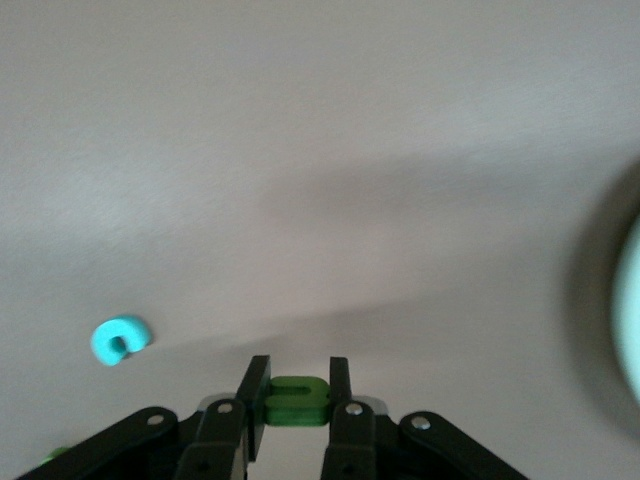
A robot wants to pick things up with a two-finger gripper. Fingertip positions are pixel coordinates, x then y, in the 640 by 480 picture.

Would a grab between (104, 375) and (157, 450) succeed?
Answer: No

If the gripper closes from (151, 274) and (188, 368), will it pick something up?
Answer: No

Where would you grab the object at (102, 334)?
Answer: [[93, 302], [150, 366]]

